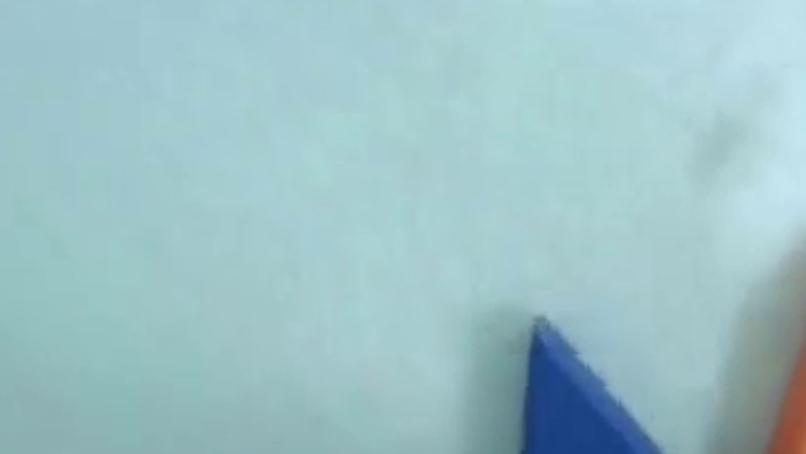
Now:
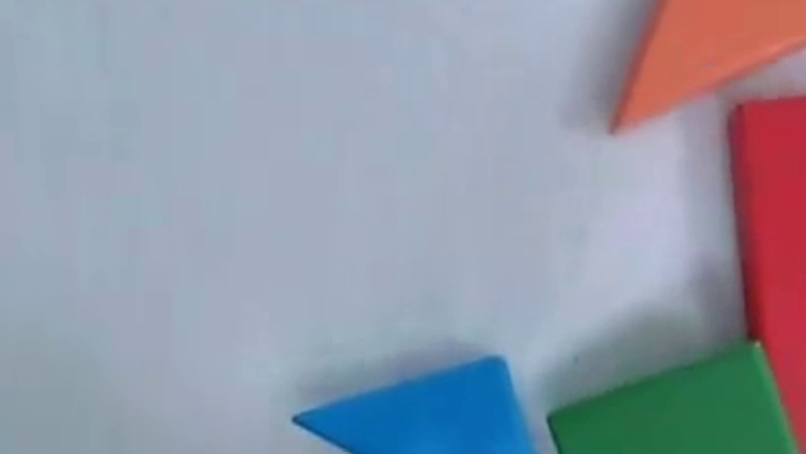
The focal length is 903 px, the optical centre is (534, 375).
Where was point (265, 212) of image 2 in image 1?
out of view
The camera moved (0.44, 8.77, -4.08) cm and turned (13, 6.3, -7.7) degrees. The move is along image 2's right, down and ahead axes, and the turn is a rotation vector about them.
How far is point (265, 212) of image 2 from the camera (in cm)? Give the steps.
Match in image 1: out of view, so can't triangulate
Depth by eye ~ 13.6 cm
